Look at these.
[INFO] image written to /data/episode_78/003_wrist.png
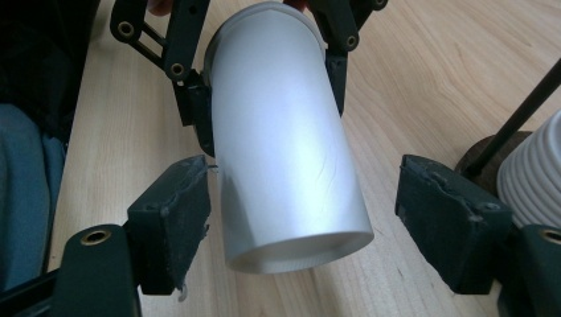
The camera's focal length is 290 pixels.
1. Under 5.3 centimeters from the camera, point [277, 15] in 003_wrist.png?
no
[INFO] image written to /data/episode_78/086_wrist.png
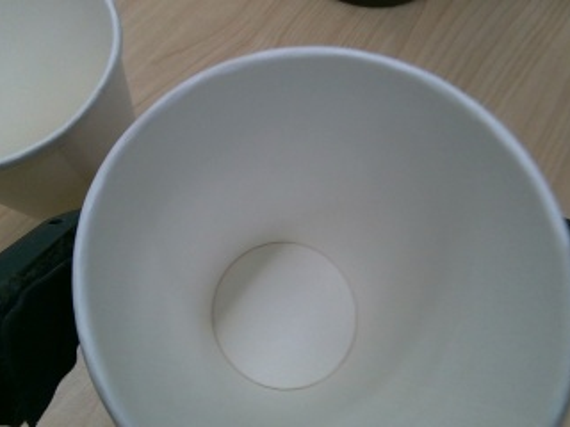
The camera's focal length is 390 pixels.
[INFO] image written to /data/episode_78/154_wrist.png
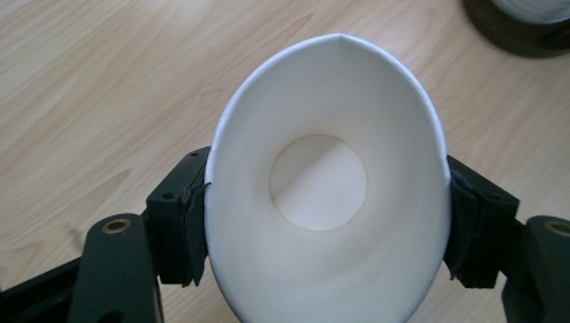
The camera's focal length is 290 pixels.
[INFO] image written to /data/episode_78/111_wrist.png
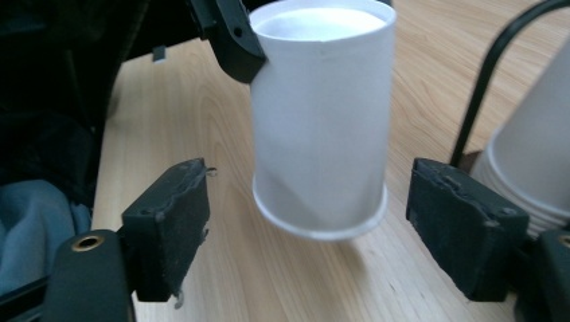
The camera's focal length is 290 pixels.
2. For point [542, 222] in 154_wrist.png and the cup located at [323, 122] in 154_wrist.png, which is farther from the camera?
cup located at [323, 122] in 154_wrist.png
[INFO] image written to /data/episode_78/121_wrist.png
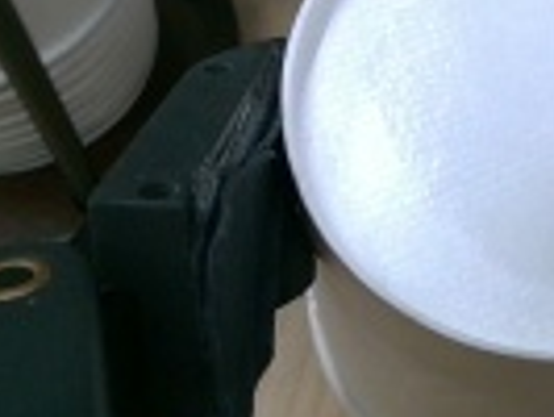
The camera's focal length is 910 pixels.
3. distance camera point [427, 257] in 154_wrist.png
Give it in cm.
7.9
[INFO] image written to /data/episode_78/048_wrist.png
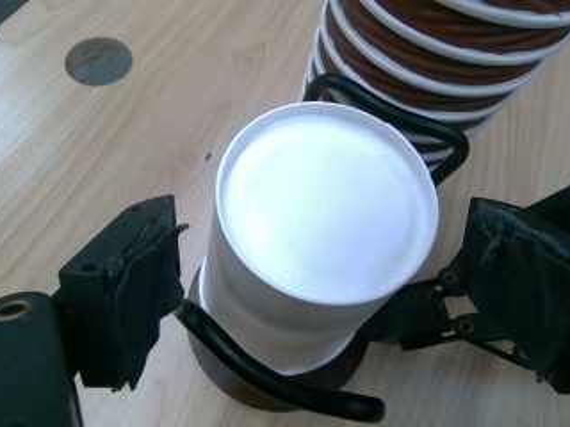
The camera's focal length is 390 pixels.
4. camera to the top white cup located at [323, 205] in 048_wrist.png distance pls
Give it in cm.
9.4
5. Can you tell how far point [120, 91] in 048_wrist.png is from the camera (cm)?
28.7
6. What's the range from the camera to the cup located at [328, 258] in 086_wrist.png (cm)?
13.3
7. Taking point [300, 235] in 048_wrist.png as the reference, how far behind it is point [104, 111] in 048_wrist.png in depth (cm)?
18.8
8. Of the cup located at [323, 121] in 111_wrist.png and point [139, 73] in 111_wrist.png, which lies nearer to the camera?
cup located at [323, 121] in 111_wrist.png
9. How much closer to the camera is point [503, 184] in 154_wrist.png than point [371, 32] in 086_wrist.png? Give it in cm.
4.1
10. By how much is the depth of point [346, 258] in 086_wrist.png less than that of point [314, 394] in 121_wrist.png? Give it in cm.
10.7
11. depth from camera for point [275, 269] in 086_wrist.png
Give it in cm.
13.3
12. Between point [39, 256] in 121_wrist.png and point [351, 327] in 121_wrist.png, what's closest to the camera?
point [39, 256] in 121_wrist.png
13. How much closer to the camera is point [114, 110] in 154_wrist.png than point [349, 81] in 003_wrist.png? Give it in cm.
4.2
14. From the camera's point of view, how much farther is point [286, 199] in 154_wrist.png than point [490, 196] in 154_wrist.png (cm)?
7.7
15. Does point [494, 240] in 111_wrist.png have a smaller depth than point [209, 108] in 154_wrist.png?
yes
